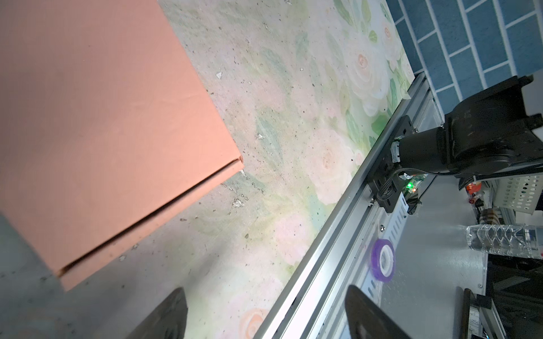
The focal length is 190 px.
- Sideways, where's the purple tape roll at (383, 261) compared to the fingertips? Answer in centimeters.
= right: 17.4
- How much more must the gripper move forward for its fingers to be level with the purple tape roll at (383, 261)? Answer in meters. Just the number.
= 0.135
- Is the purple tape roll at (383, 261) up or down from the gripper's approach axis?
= down
